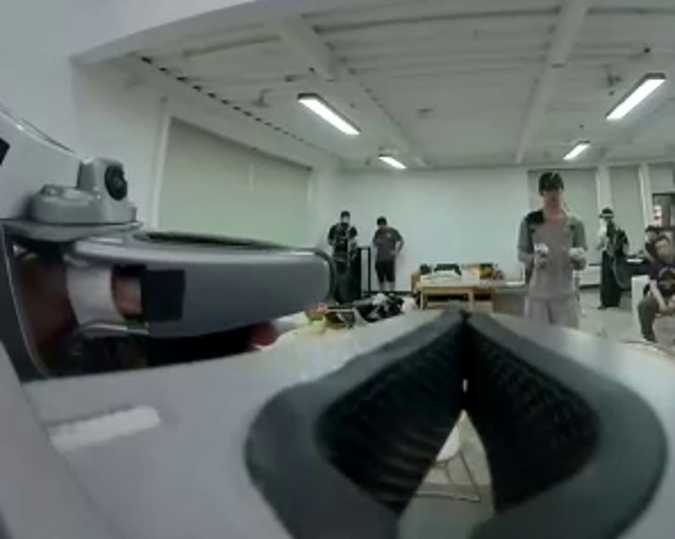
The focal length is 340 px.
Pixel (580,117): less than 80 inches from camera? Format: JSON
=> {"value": false}
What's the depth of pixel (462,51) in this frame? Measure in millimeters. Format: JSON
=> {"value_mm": 2219}
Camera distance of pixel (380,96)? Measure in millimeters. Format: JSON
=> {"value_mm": 3413}
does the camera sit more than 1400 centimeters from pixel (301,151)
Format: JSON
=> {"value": false}
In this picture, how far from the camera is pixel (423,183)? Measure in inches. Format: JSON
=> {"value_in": 220.1}
